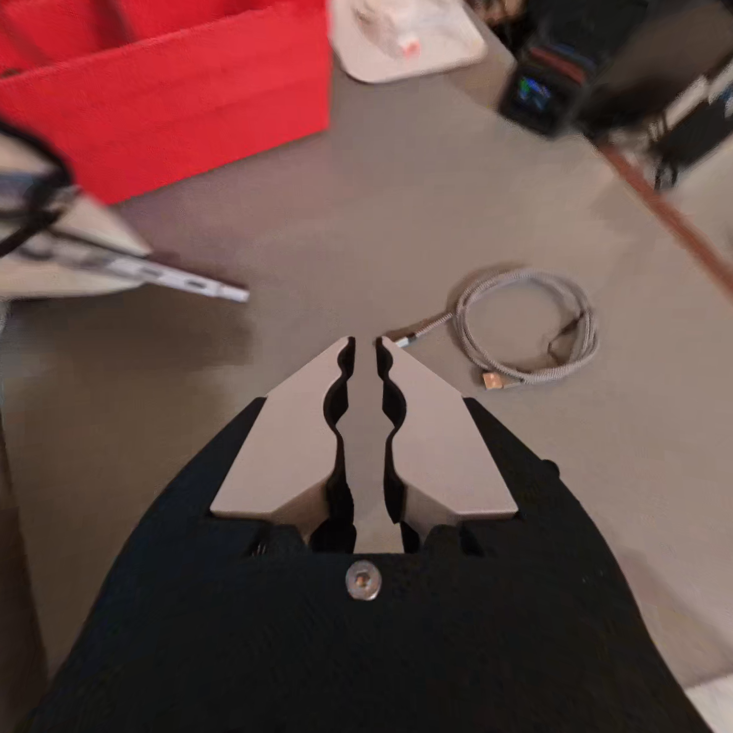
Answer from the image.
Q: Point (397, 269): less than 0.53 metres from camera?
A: yes
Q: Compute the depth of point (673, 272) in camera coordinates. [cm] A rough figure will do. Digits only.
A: 28
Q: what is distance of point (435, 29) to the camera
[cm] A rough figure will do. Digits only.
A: 36
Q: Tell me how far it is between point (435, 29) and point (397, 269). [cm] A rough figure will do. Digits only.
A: 32
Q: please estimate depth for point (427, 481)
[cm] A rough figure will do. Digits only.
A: 7
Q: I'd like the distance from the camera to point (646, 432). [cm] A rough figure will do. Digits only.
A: 24
